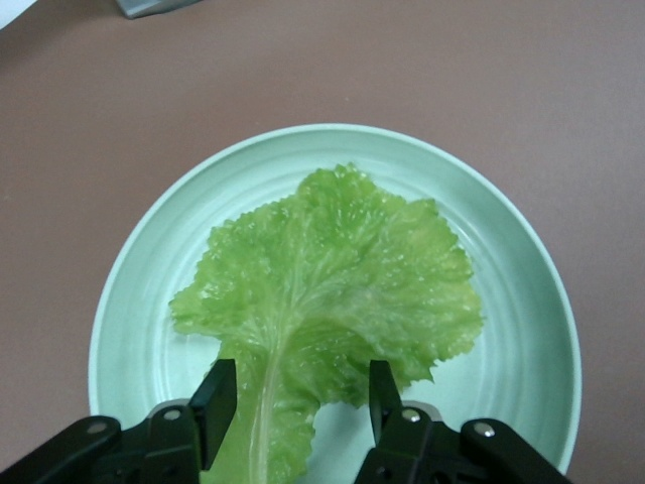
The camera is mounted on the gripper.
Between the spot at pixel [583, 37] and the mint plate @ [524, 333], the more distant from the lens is the spot at pixel [583, 37].
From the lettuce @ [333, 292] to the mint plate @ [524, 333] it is 9.1 cm.
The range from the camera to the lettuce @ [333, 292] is 16.4 cm.
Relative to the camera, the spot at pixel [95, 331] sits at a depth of 15.4 cm.
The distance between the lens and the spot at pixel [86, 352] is 18.0 cm.
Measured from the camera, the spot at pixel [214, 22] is 24.6 cm away.
